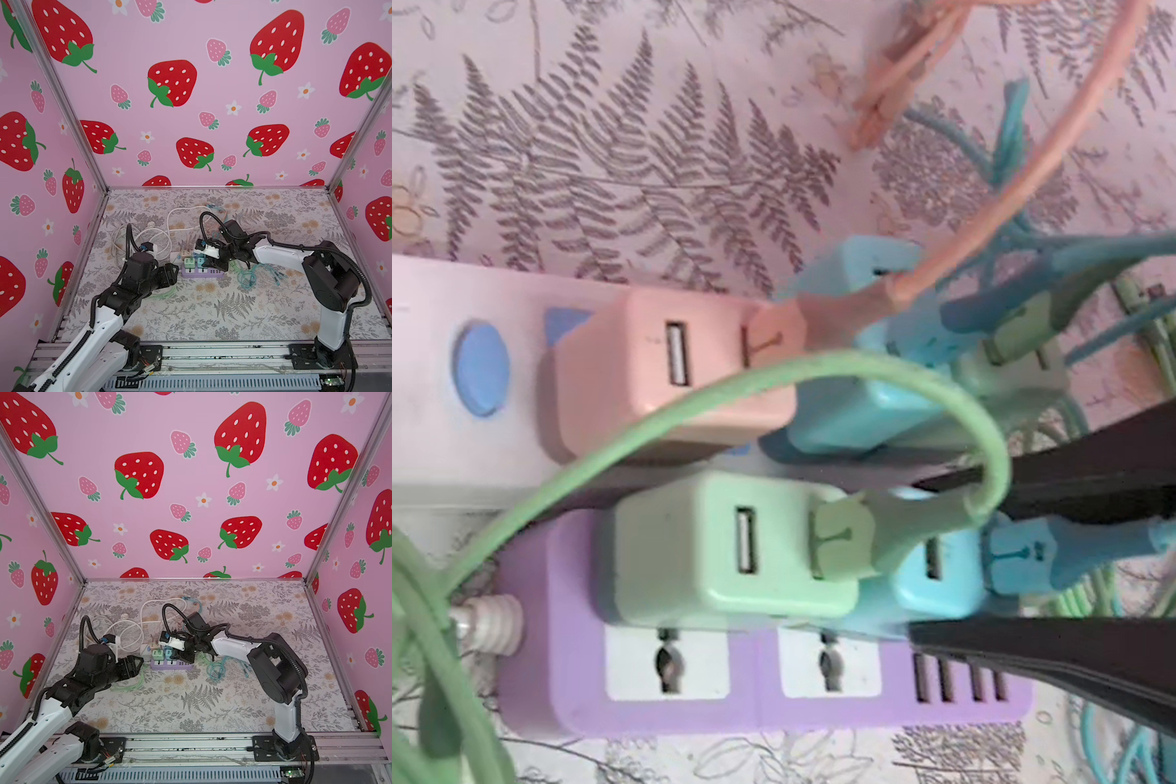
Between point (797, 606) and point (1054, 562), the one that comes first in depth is point (797, 606).
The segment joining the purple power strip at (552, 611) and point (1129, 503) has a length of 13 cm.
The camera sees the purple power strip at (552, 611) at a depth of 19 cm.
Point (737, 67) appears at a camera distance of 32 cm.
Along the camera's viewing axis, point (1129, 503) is 22 cm out.
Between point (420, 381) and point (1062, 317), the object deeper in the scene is point (1062, 317).
